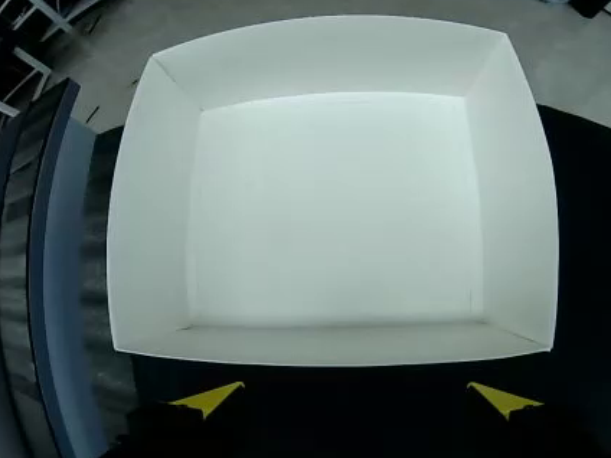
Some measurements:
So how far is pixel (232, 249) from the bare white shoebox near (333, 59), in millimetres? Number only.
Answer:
252
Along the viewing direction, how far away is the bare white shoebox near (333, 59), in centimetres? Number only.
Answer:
31.0
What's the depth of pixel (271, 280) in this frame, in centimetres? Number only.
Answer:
35.3
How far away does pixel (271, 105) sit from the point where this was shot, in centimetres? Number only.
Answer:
38.8
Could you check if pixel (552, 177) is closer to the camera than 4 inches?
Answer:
No
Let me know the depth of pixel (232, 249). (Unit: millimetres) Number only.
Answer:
366
